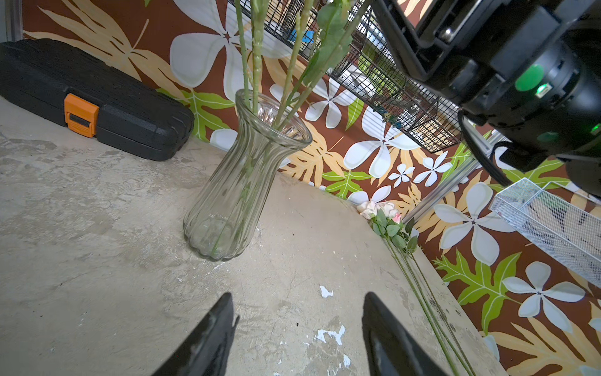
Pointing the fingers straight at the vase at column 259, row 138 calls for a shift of 39 mm left and 32 mm up.
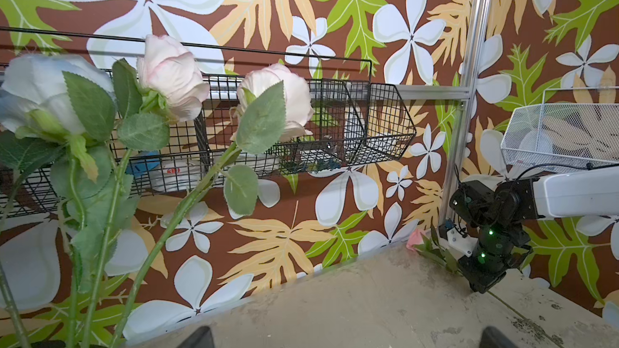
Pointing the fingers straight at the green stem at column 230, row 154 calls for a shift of 96 mm left and 5 mm up.
